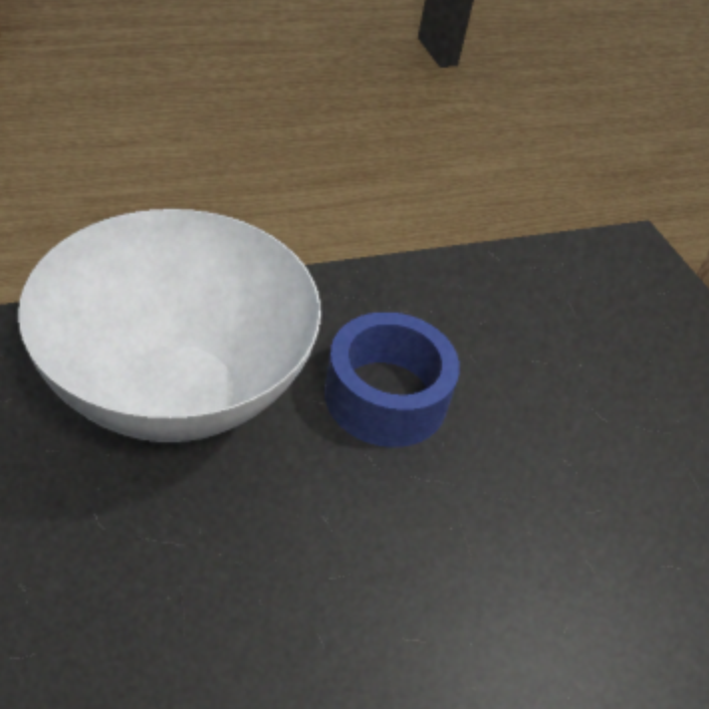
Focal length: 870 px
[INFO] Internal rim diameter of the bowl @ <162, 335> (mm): 211
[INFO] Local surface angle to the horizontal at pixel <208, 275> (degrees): 57
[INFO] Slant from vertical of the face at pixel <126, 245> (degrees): 21
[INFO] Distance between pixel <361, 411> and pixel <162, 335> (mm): 185
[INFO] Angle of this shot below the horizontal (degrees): 47
